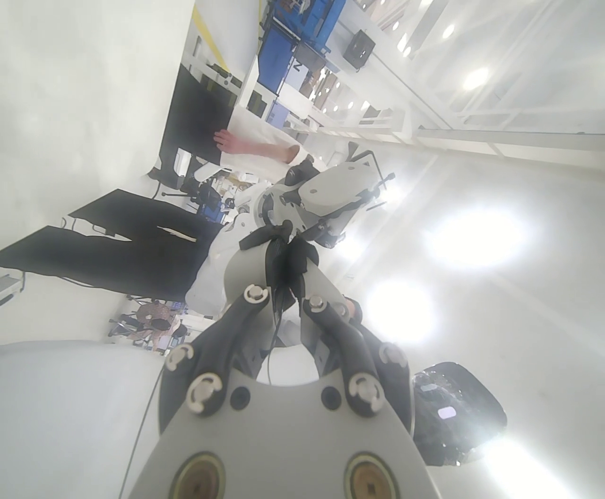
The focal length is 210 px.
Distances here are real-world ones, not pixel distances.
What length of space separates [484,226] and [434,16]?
4415 mm

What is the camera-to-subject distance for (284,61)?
402.5 cm

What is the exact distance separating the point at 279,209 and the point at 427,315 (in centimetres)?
317.5

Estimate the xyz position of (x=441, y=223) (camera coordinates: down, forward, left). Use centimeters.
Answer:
(-35.4, 309.1, -220.4)

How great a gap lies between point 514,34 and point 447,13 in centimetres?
157.2

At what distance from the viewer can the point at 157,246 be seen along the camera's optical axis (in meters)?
0.73

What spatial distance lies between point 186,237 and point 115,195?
281 mm

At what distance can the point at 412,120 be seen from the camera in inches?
155.51

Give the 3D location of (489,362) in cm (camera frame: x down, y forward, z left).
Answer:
(112.4, 206.1, -194.7)

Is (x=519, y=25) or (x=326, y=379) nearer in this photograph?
(x=326, y=379)

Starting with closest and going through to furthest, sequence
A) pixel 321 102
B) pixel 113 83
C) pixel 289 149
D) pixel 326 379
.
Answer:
pixel 326 379
pixel 113 83
pixel 289 149
pixel 321 102

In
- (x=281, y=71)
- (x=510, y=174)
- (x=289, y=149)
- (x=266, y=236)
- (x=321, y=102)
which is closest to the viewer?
(x=266, y=236)

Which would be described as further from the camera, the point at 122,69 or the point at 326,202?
the point at 122,69

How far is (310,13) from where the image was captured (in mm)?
3480

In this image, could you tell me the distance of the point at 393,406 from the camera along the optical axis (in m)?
0.07

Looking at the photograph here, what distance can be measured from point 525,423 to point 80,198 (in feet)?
10.00

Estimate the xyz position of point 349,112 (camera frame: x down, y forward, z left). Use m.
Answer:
(-3.683, 5.742, -1.583)

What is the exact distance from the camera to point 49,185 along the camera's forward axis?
0.26 metres

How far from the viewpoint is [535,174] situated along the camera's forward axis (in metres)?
2.38

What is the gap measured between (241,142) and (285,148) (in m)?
0.20

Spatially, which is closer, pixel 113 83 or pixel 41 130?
pixel 41 130

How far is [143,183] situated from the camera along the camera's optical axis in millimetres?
2136

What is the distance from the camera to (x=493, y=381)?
6.525ft
